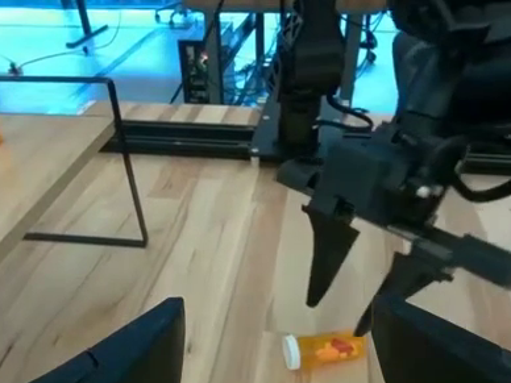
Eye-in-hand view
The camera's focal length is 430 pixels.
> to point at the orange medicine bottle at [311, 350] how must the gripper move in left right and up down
About 4.7 cm right and 14.3 cm down.
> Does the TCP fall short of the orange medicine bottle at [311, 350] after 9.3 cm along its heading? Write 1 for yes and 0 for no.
1
